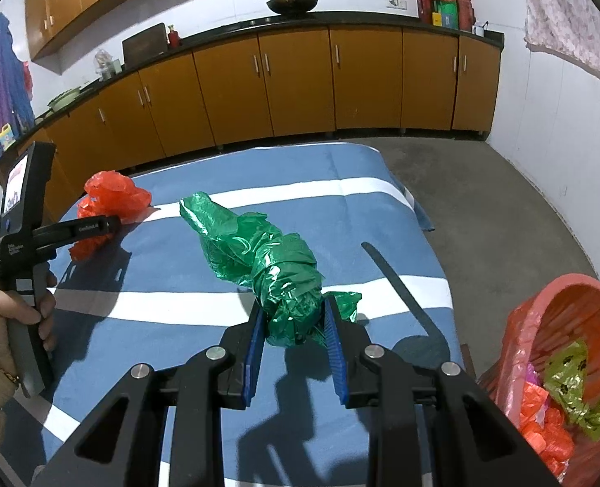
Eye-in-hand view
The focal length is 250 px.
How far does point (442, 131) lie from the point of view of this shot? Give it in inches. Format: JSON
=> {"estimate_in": 57.3}
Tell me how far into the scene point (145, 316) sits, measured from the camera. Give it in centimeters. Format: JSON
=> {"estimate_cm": 17.4}
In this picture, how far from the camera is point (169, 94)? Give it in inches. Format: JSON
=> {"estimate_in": 46.8}
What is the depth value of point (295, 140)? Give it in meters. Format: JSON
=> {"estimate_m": 1.503}
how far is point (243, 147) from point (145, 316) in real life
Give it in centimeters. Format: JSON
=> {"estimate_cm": 153.3}
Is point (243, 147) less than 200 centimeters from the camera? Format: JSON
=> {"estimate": true}
